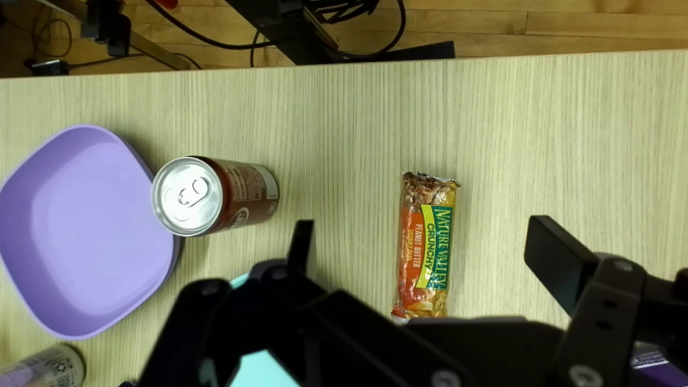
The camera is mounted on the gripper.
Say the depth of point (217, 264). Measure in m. 0.376 m
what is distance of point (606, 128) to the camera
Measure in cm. 30.9 cm
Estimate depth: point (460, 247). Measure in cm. 33.1 cm
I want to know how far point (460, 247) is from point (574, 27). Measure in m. 0.906 m
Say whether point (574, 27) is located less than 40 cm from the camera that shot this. No
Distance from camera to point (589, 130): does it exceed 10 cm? Yes
